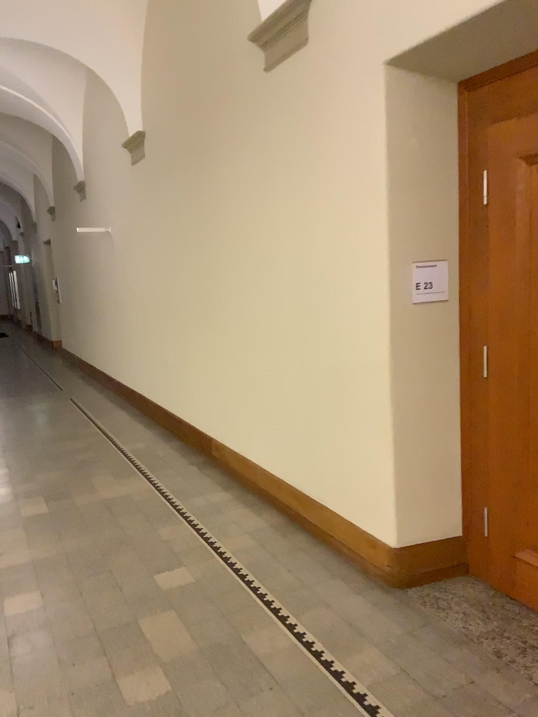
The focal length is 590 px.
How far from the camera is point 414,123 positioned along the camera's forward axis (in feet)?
9.72

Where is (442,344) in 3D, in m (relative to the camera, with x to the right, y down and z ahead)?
(0.94, -0.03, 3.18)

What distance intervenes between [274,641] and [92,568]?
1326 mm

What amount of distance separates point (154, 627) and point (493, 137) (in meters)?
2.90

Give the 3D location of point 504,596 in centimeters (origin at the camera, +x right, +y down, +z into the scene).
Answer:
(121, 125, 303)

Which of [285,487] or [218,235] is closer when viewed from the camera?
[285,487]

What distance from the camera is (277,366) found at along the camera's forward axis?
13.7 feet

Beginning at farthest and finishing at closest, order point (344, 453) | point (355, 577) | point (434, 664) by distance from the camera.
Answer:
1. point (344, 453)
2. point (355, 577)
3. point (434, 664)

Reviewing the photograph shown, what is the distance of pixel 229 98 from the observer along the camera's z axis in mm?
4430

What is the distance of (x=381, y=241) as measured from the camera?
3.04m

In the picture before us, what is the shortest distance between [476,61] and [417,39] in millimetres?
342

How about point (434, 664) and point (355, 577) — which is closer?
point (434, 664)

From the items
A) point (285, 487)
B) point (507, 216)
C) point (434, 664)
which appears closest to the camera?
point (434, 664)

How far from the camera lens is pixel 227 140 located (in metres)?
4.52

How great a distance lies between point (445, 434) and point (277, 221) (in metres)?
1.75

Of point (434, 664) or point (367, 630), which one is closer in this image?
point (434, 664)

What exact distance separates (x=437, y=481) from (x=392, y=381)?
25.8 inches

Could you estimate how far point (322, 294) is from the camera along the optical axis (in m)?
3.56

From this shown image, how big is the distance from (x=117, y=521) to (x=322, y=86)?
314 cm

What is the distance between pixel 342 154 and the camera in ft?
10.5

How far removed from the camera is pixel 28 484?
16.1 ft

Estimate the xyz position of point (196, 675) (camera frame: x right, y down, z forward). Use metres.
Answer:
(-0.31, 1.41, 2.59)

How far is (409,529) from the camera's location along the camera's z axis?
3207mm
